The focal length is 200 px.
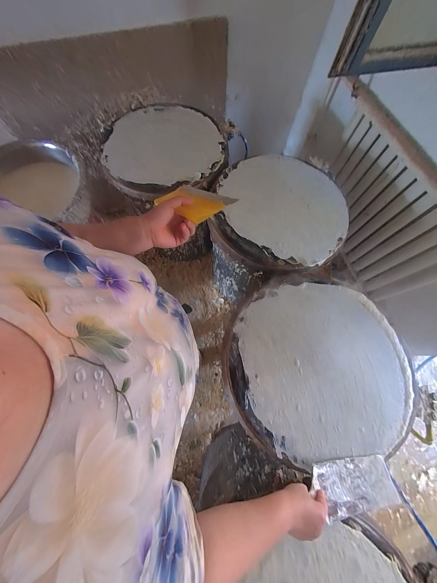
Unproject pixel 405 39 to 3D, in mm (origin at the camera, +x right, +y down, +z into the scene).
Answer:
(497, -668, 523)

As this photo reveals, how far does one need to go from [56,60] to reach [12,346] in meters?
1.735

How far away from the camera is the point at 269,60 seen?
1.050 metres

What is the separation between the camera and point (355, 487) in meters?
0.498

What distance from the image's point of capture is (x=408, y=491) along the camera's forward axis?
3.630ft

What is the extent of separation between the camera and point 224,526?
33.4 centimetres

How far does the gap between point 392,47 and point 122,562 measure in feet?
3.591

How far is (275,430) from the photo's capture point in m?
0.563

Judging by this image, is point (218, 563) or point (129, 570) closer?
point (129, 570)

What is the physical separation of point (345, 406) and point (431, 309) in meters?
0.854

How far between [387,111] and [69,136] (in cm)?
172.1

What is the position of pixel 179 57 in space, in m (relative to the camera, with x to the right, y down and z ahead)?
(-0.228, -1.375, 1.157)

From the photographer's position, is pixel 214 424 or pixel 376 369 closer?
pixel 376 369

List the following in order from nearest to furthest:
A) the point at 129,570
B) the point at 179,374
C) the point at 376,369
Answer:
the point at 129,570
the point at 179,374
the point at 376,369

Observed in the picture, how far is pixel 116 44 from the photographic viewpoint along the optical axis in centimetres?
102.8

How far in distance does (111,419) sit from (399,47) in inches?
40.67

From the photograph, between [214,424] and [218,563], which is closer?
[218,563]

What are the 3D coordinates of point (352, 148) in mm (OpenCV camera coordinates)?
(712, -764, 1051)

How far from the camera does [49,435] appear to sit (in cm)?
13.7

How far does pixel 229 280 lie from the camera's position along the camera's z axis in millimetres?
1105

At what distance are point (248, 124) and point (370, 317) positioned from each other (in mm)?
1724

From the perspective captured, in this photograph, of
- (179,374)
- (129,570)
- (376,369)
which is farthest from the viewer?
(376,369)

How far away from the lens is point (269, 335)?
2.145ft
